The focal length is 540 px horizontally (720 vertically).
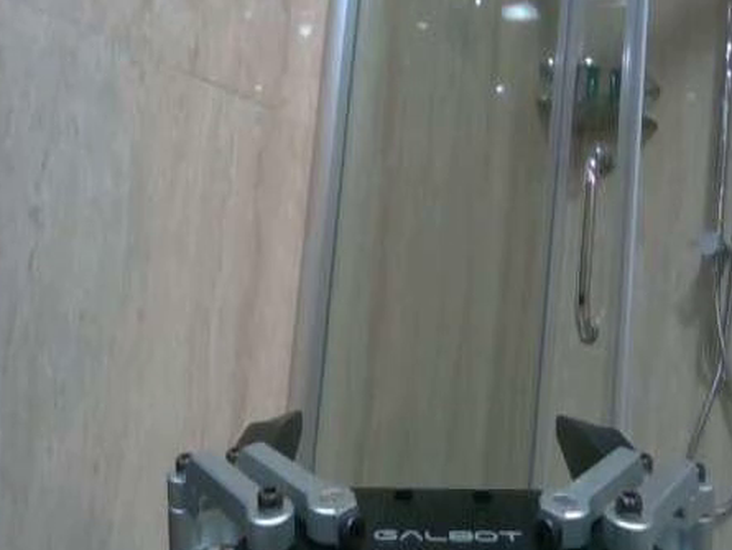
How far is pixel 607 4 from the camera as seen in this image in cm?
54.3

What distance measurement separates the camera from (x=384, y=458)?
0.69 metres

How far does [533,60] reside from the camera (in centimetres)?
58.4

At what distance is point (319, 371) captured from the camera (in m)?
0.78

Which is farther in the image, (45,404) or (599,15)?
(45,404)

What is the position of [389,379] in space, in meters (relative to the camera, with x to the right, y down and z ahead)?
(0.030, 0.101, 0.696)

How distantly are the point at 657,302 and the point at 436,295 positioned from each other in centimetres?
80.2

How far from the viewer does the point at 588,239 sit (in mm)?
532

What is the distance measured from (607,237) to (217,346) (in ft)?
1.60

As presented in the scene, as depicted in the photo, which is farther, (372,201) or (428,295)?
(372,201)

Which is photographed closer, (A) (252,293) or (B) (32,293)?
(B) (32,293)

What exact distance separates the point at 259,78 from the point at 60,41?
238 millimetres

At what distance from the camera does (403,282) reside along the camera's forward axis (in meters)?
0.69

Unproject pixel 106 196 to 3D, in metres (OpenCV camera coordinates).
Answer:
(-0.289, -0.066, 0.618)

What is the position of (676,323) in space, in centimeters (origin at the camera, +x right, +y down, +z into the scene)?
(69.7, 8.3, 116.0)

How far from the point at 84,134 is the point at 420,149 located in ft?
1.23

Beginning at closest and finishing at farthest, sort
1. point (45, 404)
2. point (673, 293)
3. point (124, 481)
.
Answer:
point (45, 404) → point (124, 481) → point (673, 293)

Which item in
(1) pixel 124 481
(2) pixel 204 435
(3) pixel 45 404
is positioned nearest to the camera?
(3) pixel 45 404

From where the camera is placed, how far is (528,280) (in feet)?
1.86

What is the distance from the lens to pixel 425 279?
655 mm

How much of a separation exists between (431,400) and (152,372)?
33.6 cm

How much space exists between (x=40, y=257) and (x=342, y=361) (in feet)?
1.21

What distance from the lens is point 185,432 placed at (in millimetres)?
697
